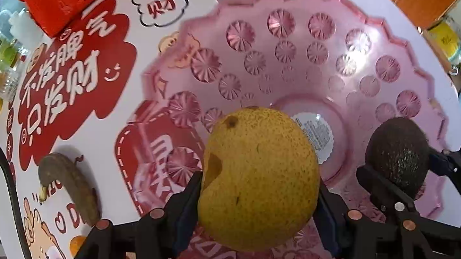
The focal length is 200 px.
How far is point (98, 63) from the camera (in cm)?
20.2
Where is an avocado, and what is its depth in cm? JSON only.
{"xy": [397, 155], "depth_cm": 10.7}
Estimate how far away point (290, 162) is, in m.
0.080
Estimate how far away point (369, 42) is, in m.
0.168
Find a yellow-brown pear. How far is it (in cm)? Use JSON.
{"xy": [257, 177], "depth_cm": 7.5}
